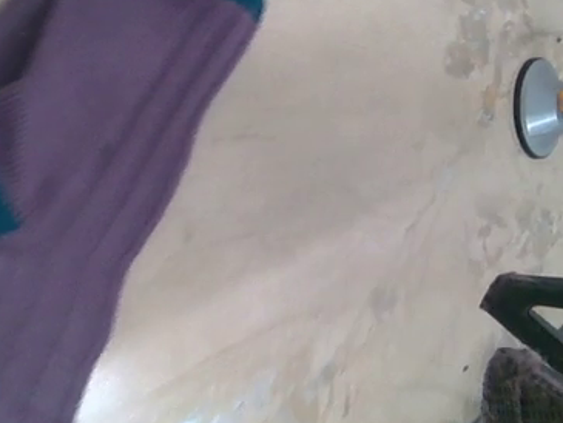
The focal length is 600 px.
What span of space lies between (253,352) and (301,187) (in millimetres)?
81

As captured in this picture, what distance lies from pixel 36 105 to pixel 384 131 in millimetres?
209

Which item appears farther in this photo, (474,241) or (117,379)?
(474,241)

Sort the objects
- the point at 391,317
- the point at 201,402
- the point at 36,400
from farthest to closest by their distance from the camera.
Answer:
the point at 391,317 → the point at 201,402 → the point at 36,400

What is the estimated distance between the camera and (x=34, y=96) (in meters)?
0.185

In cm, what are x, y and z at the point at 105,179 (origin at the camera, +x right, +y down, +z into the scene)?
(-6.3, -1.1, 21.0)

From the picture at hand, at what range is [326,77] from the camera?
306mm

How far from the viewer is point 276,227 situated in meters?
0.287

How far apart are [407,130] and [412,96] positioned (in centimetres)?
2.1

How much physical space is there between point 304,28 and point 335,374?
0.582ft

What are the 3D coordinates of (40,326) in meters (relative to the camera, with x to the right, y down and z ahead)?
(-0.081, 0.039, 0.196)

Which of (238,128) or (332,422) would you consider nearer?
(238,128)

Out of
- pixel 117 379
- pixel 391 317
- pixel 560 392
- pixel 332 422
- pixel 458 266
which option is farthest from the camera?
pixel 458 266

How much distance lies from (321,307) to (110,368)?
0.399ft

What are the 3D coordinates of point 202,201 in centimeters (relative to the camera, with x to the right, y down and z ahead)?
(-3.4, -0.4, 25.4)

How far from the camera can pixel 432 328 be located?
39.0 centimetres

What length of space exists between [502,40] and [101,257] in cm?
34.1

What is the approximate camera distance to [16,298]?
18.8cm

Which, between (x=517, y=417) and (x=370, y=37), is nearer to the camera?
(x=517, y=417)

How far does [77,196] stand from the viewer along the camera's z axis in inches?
7.96

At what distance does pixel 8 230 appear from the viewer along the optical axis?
181mm

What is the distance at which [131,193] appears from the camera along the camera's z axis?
0.717 ft

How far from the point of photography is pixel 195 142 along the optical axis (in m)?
0.249
